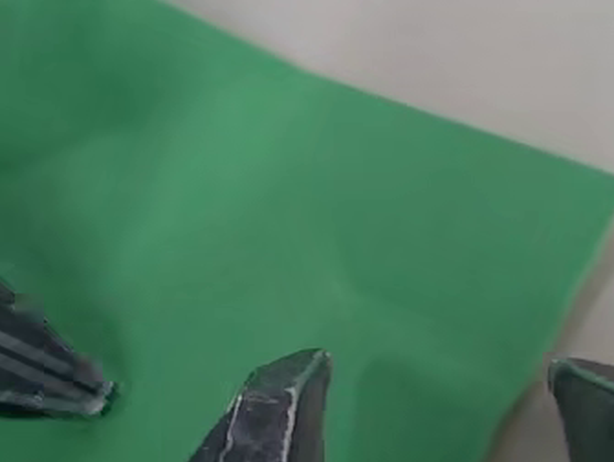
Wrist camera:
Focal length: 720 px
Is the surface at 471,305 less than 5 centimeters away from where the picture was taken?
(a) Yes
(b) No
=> b
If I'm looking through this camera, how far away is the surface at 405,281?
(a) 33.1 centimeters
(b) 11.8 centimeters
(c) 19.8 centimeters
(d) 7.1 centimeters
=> b
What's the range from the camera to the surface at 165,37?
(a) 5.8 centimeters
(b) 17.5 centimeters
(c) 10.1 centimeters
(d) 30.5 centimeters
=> b
